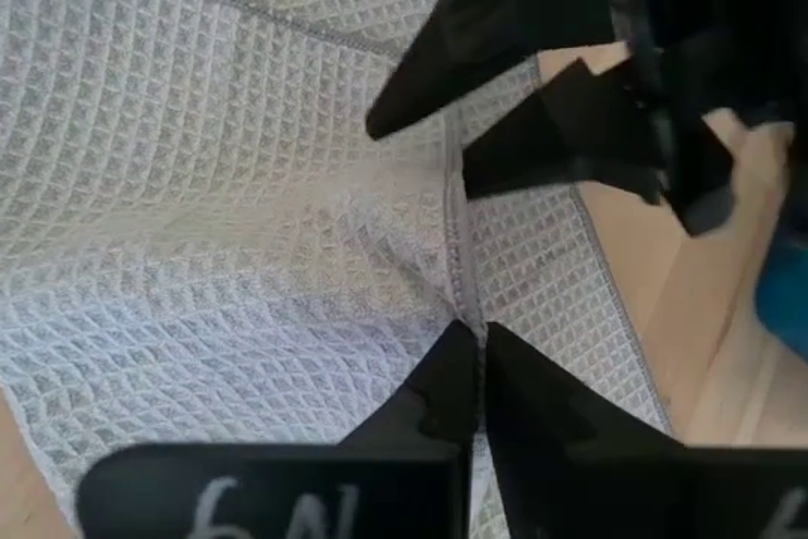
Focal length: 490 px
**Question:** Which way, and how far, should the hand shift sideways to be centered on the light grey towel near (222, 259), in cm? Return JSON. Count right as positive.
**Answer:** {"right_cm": -7.8}

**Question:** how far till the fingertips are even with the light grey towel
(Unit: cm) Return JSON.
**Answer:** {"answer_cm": 5.9}

